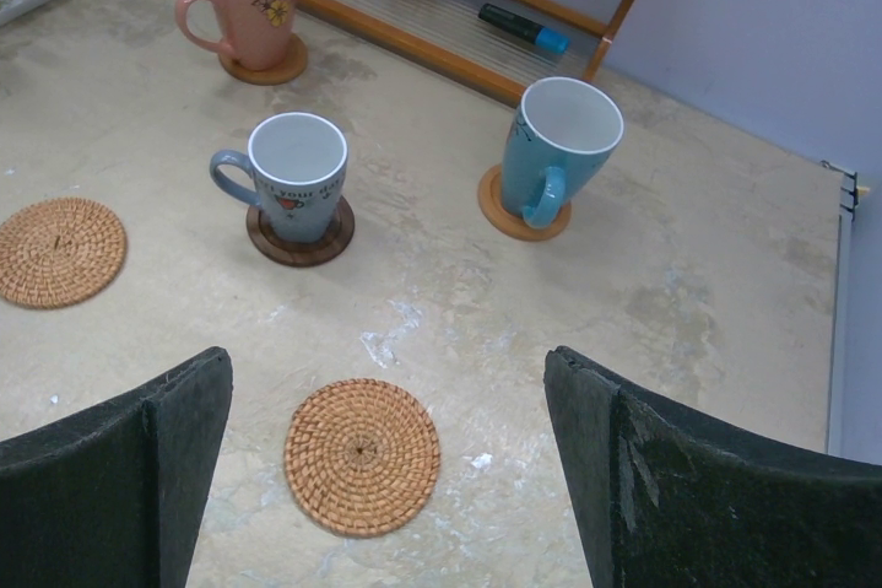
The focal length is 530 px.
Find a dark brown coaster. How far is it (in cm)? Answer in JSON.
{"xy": [291, 253], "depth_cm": 43.0}
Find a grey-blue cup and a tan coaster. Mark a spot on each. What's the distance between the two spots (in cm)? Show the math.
Grey-blue cup: pixel (295, 158), depth ≈ 39.7 cm
Tan coaster: pixel (363, 452), depth ≈ 36.5 cm
Offset in the image plane ≈ 21.6 cm
Depth offset = 39.7 − 36.5 = 3.2 cm
Straight-line distance = √(offset in the image plane² + depth offset²) = √(21.6² + 3.2²) = 21.8 cm
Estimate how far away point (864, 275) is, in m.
0.530
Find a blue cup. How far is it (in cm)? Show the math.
Position in the image: (566, 128)
Edges: (507, 210), (593, 86)
Span in the image = √((593 − 507)² + (210 − 86)²) = 151 px
True span ≈ 11.9 cm
Depth = focal length × true span ÷ span in the image = 530 × 11.9 ÷ 151 = 41.8 cm
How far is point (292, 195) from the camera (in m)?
0.363
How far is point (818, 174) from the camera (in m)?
0.585
